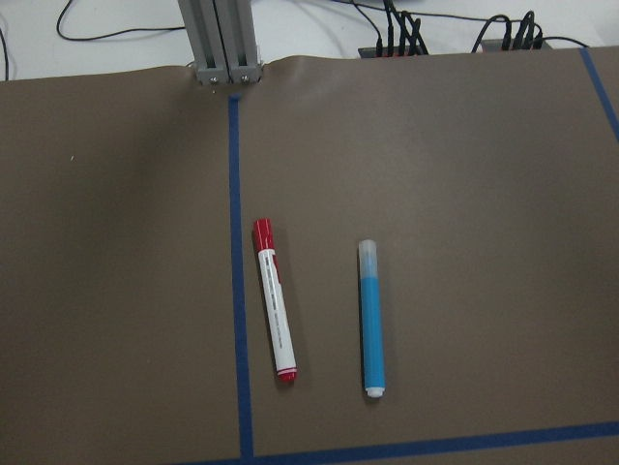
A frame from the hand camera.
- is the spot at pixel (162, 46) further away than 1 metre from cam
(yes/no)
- no
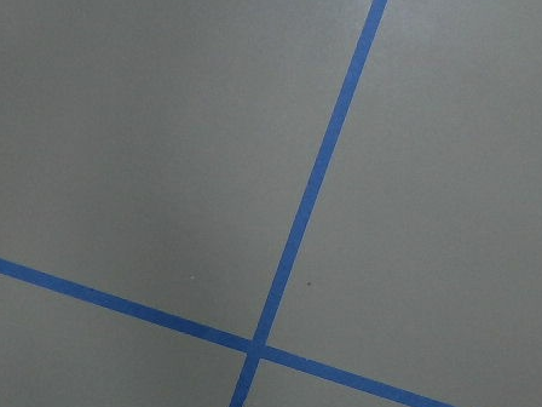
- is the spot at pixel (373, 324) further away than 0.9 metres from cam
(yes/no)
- no
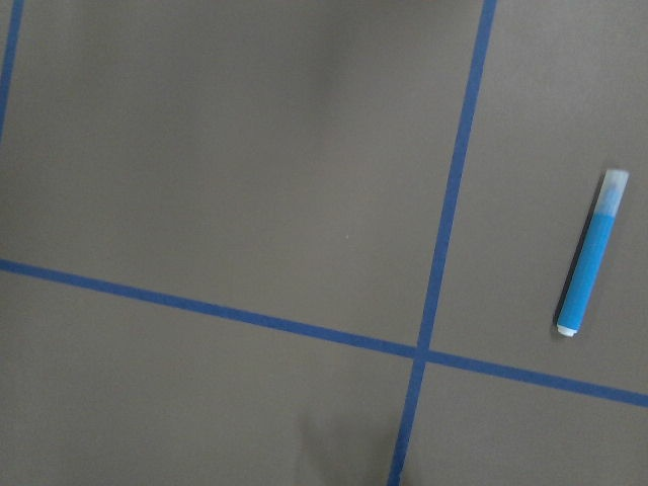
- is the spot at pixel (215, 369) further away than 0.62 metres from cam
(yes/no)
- no
